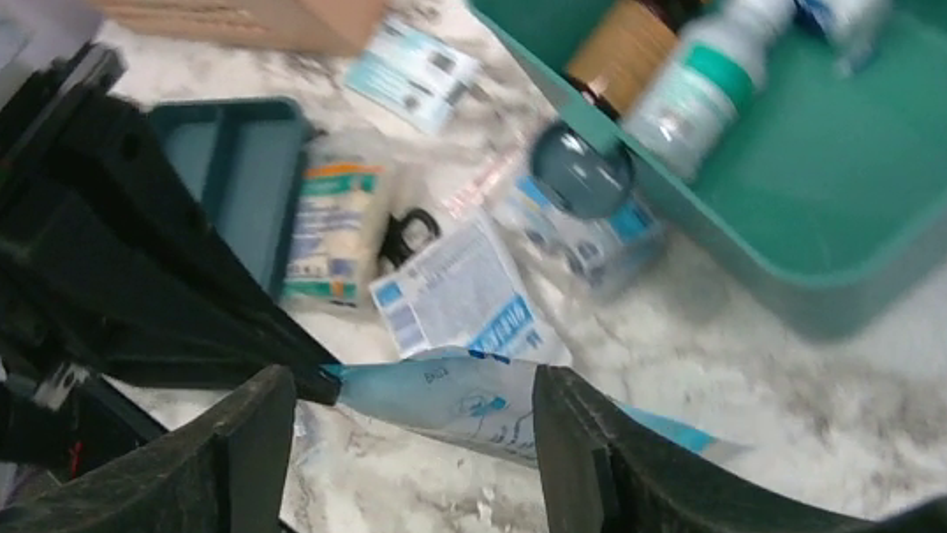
If the camera's view of one object were obstructed by the other after lining them up, which would be doing the obstructing, the white blue-printed gauze packet seen at column 463, row 398 or the brown bottle seen at column 611, row 69?
Answer:
The white blue-printed gauze packet
From the camera's view, which way would the white bottle seen at column 713, row 73 have to be slid to move it away from the gripper, left or right?
Answer:
Right
Suppose a straight sweep across the picture passes the white bottle seen at column 713, row 73 and then the white blue-printed gauze packet seen at column 463, row 398. Does it end on the left or right side?
Answer:
Left
Measuring each object's horizontal distance from the right edge of the image, which is farther, the brown bottle seen at column 611, row 69 or the white blue-printed gauze packet seen at column 463, row 398?
Answer:
The white blue-printed gauze packet
